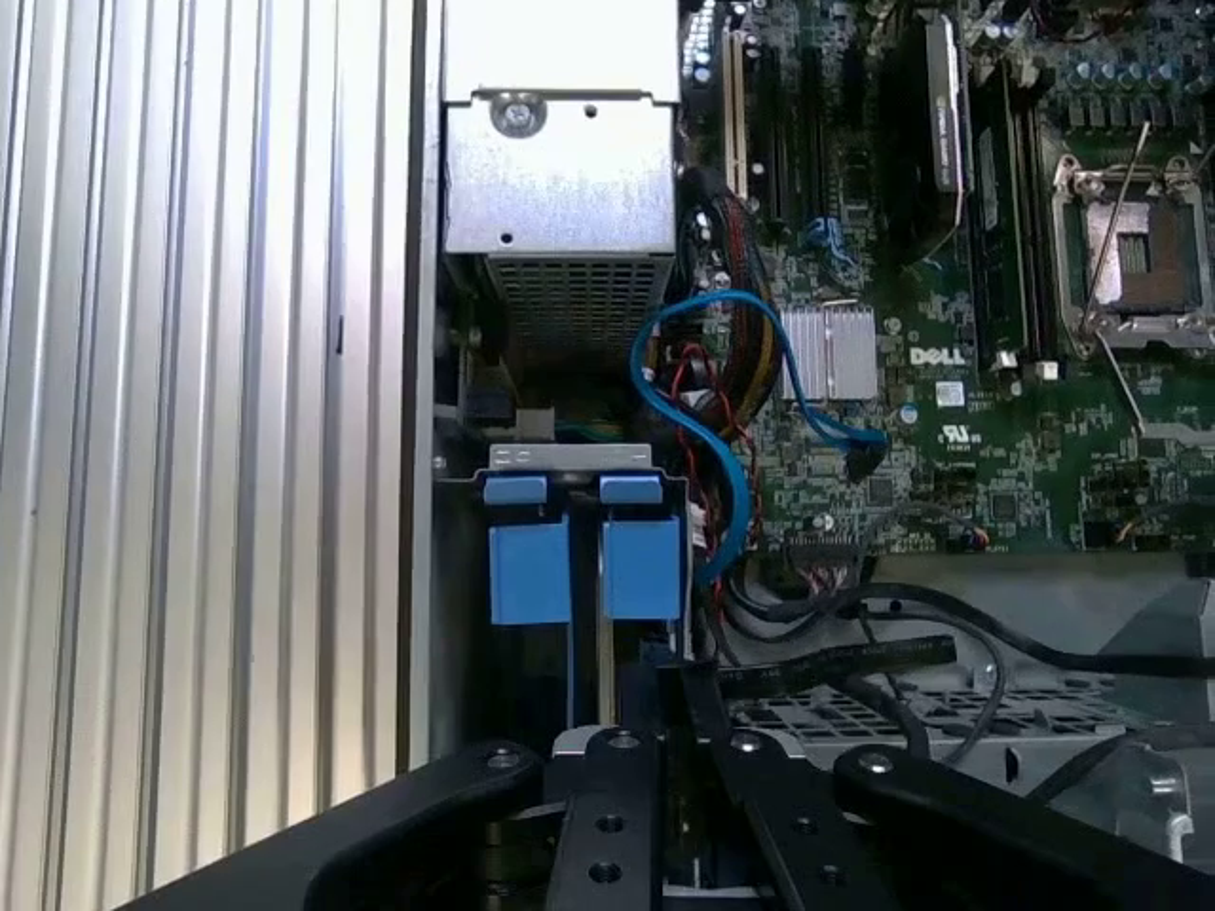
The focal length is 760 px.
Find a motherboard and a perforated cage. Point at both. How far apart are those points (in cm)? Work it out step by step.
Motherboard: at (1039, 384), depth ≈ 35.2 cm
Perforated cage: at (566, 304), depth ≈ 24.0 cm
Difference in the image plane ≈ 21.7 cm
Depth difference = 35.2 − 24.0 = 11.2 cm
Total distance = √(difference in the image plane² + depth difference²) = √(21.7² + 11.2²) = 24.4 cm
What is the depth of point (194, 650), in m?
0.336
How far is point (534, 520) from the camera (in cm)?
20.3
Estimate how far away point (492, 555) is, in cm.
19.8
